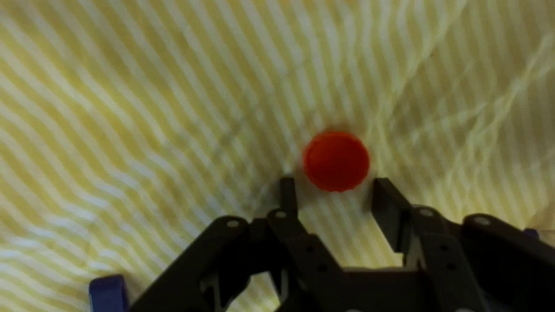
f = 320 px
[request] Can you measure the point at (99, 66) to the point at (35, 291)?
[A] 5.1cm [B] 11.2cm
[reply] B
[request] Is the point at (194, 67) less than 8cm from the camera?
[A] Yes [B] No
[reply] B
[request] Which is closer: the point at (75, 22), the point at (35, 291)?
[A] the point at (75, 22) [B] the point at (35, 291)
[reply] A
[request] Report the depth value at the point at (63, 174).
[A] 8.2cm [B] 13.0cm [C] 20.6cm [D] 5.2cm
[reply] B
